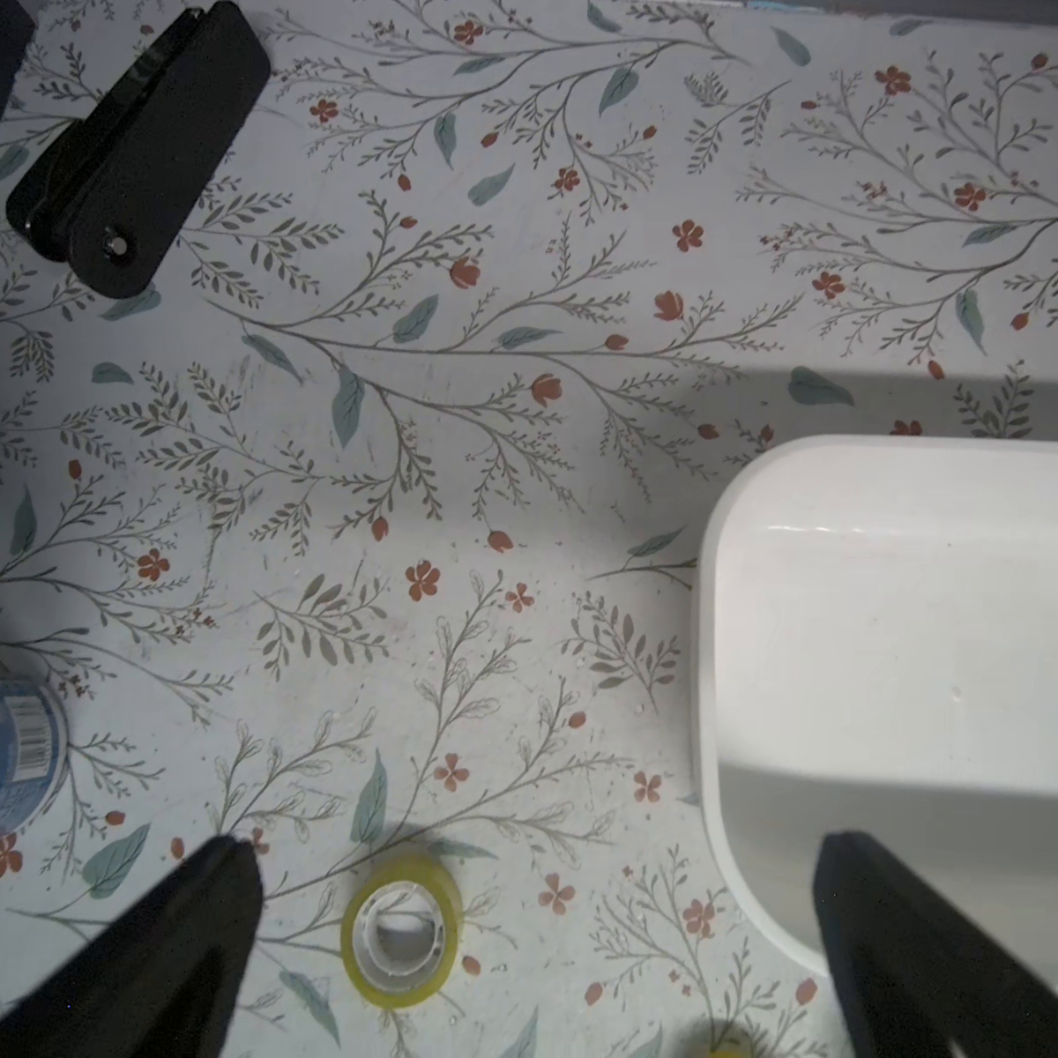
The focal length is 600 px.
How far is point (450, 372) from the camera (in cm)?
29.8
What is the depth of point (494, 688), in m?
0.264
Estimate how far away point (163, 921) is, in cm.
7.4
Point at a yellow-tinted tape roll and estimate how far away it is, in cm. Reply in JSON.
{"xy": [416, 868], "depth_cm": 23.8}
